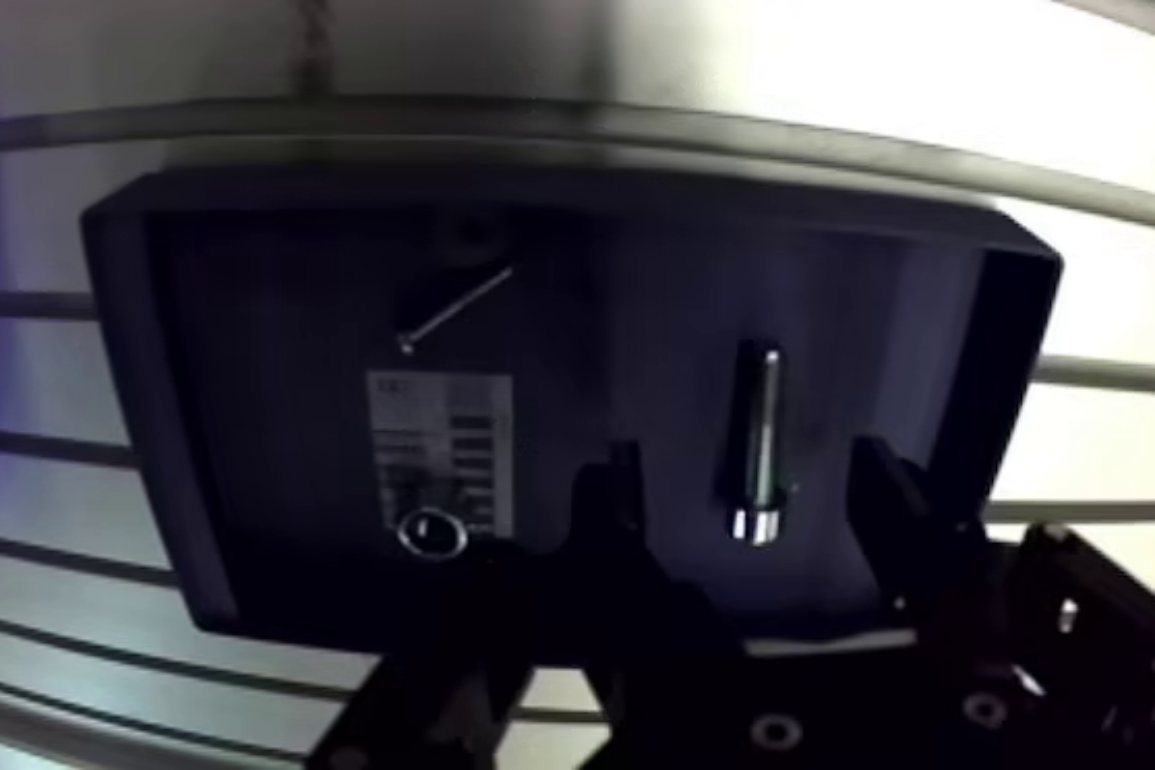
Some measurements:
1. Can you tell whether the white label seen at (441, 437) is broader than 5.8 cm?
no
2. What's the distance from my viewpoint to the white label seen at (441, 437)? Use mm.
196 mm
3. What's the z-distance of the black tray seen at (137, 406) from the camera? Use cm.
16.2 cm
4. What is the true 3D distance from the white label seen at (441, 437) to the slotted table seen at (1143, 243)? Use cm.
19.3 cm
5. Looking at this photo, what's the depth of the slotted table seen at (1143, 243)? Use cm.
17.6 cm
